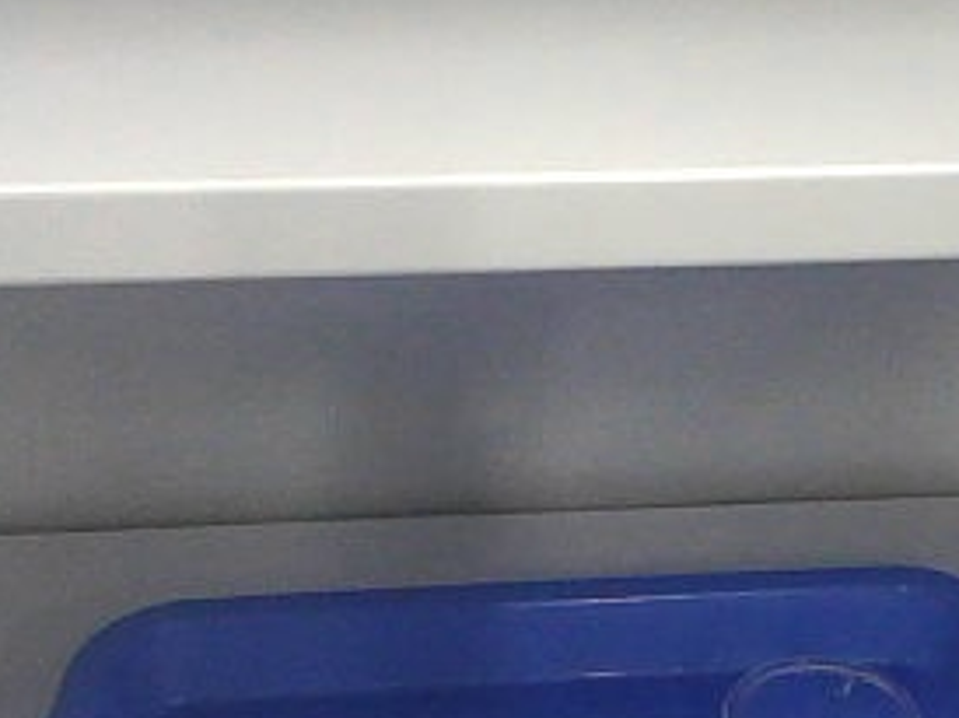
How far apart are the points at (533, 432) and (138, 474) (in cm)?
17.1
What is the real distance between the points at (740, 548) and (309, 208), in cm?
43.2
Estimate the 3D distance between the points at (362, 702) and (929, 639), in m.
0.210
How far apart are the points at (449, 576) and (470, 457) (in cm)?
6.7
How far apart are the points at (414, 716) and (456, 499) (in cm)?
16.0
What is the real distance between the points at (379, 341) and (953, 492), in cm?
26.2
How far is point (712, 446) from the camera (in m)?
0.765
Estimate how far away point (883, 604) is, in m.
0.642
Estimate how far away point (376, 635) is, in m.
0.627
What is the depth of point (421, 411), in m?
0.743
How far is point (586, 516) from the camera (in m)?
0.753
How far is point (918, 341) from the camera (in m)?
0.745
